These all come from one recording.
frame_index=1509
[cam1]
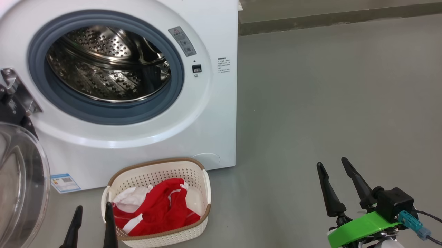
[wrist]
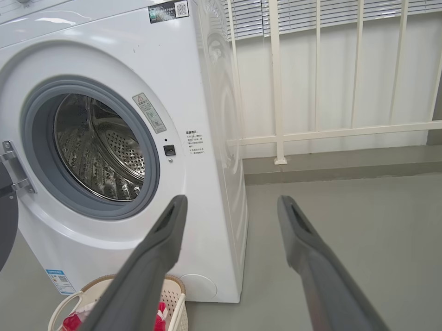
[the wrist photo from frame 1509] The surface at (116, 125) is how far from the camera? 33.6 inches
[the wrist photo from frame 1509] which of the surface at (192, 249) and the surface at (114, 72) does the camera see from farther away The surface at (192, 249)
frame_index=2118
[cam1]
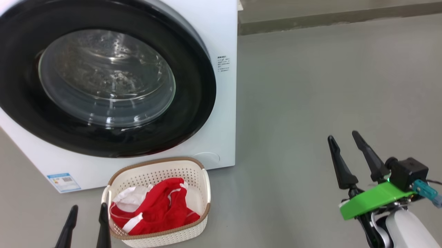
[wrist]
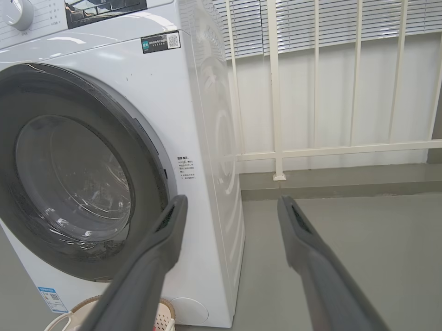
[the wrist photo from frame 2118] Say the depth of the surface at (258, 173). 57.8 inches
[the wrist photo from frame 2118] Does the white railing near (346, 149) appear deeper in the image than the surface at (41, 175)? Yes
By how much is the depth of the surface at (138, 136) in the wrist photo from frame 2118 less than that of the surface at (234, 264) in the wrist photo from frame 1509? 6.7 inches
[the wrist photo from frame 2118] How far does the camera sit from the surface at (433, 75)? 43.3 inches
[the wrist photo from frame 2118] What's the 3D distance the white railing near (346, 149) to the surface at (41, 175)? 52.9 inches
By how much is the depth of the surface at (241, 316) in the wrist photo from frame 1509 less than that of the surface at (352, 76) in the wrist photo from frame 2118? 24.4 inches
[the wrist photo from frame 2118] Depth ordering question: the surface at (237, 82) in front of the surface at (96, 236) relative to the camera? No
